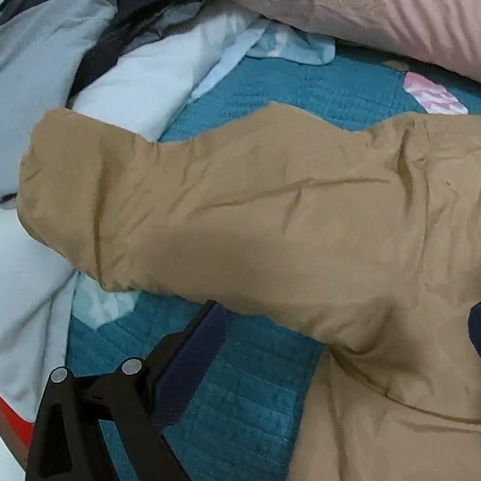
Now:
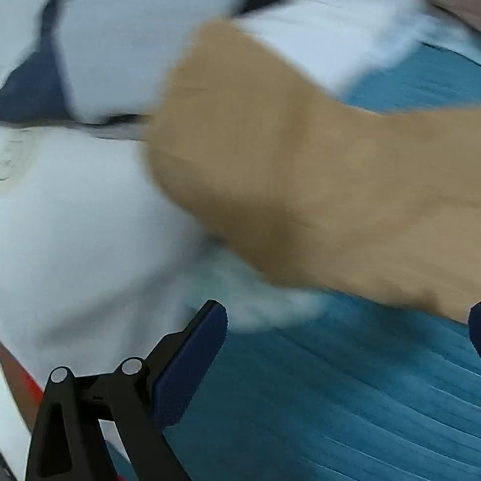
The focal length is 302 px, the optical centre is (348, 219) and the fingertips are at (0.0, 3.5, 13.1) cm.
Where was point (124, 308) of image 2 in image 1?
[36, 321]
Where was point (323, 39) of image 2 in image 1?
[140, 92]
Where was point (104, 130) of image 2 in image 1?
[4, 204]
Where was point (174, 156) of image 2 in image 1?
[33, 217]
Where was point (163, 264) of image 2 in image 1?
[52, 286]
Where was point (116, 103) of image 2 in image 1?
[3, 186]
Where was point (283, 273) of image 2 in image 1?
[107, 281]
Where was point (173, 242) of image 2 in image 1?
[53, 270]
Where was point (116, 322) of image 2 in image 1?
[32, 332]
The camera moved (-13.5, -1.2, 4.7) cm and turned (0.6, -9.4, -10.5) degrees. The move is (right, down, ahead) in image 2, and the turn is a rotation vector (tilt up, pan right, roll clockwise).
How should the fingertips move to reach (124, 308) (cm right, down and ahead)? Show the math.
In image 1: (36, 321)
Lens distortion: too large to triangulate
Depth by eye ≈ 14.8 cm
Right of the camera ≈ -14.4 cm
Down from the camera ≈ 5.7 cm
From the fingertips = (right, down, depth) − fingertips = (-14.4, 5.7, 14.8) − (0.0, 3.5, 13.1) = (-14.4, 2.2, 1.7) cm
Is that point where the fingertips would close? no
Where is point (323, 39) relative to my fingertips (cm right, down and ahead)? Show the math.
In image 1: (140, 92)
Lens distortion: too large to triangulate
Depth by eye ≈ 24.1 cm
Right of the camera ≈ -2.3 cm
Down from the camera ≈ -16.6 cm
From the fingertips = (right, down, depth) − fingertips = (-2.3, -16.6, 24.1) − (0.0, 3.5, 13.1) = (-2.3, -20.1, 11.0) cm
Is that point where the fingertips would close? no
